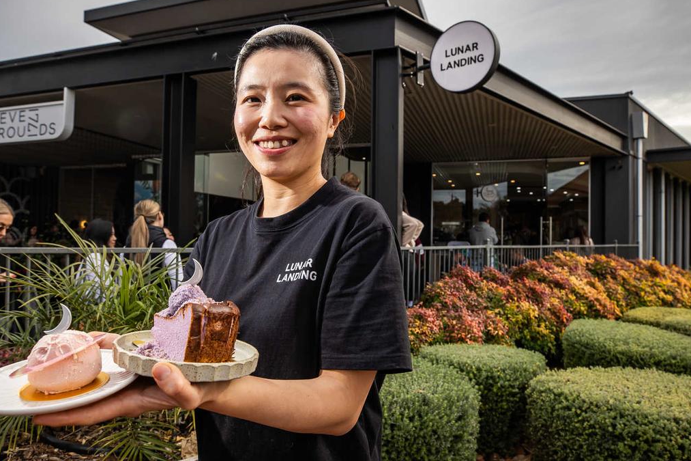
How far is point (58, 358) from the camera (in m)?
0.87
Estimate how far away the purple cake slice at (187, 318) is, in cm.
81.9
